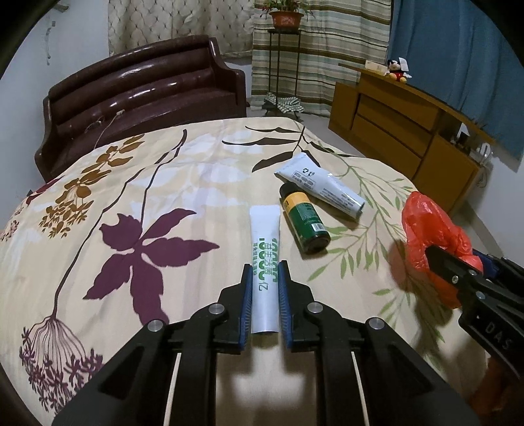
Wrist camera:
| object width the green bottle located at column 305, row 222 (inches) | 0.9 |
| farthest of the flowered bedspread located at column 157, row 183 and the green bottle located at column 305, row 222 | flowered bedspread |
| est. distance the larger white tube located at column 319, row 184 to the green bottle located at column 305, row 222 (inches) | 2.0 |
